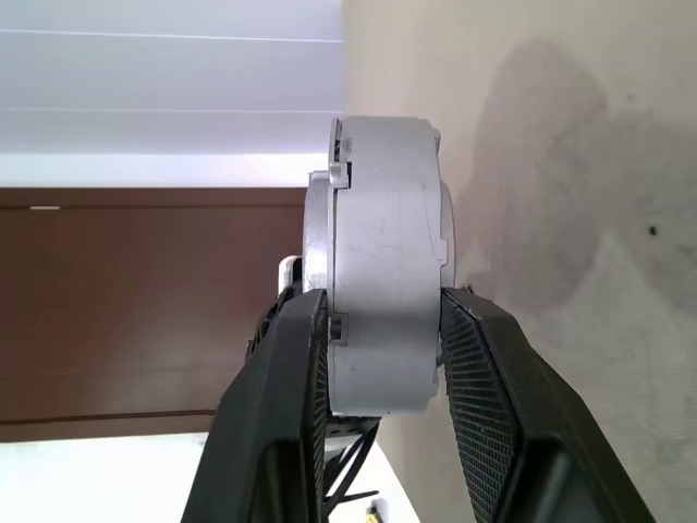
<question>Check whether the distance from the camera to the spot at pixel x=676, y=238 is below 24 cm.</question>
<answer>Yes</answer>
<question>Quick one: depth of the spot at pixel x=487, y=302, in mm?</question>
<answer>87 mm from the camera.</answer>
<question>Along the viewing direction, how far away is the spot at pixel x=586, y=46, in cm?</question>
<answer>Roughly 12.8 cm.</answer>
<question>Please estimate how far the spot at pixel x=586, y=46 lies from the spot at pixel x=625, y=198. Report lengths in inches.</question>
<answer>~2.0 in</answer>
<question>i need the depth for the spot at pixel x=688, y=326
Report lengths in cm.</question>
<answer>9.8 cm from the camera.</answer>
